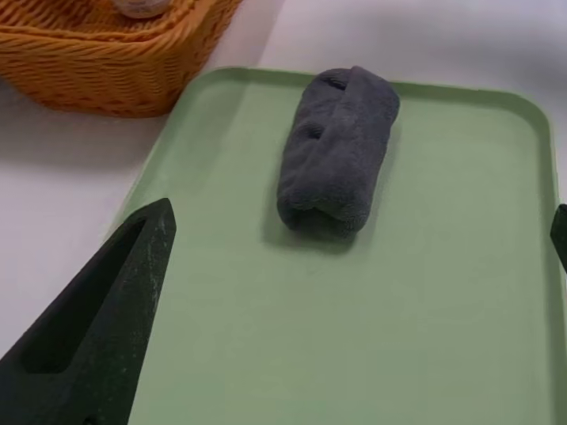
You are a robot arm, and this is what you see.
Operator: To pick up the dark grey towel, how wide is it across?
1: 3.9 inches 2: 2.3 inches
Robot: 2
Operator: how long is the thing, the dark grey towel
1: 6.8 inches 2: 4.4 inches 3: 2.8 inches 4: 1.8 inches
Robot: 2
Operator: Give me the depth of the dark grey towel.
1: 12.0 inches 2: 19.2 inches
Robot: 1
Operator: How far from the green tray near [355, 381] is the dark grey towel near [345, 115]?
1: 6.0 inches 2: 1.6 inches 3: 0.8 inches 4: 3.1 inches
Robot: 1
